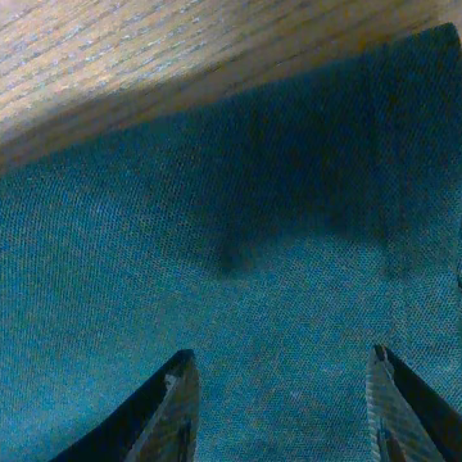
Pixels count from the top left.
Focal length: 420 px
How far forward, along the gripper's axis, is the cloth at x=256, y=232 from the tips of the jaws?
That'd be 4.0 cm.
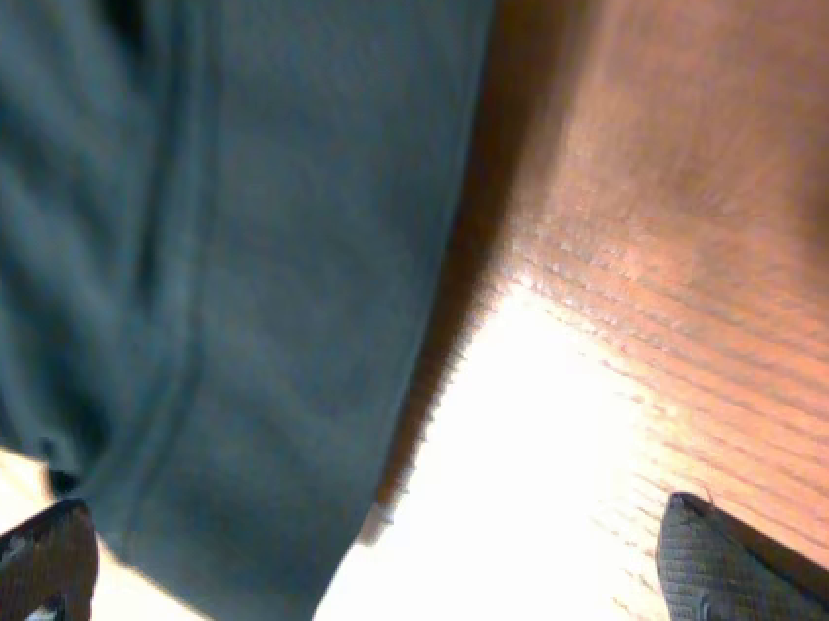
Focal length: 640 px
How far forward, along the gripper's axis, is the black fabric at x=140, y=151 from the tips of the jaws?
That'd be 12.5 cm.
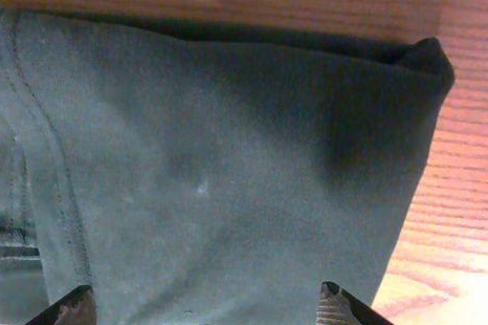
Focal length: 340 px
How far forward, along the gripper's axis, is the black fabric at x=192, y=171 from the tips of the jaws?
That'd be 6.7 cm.
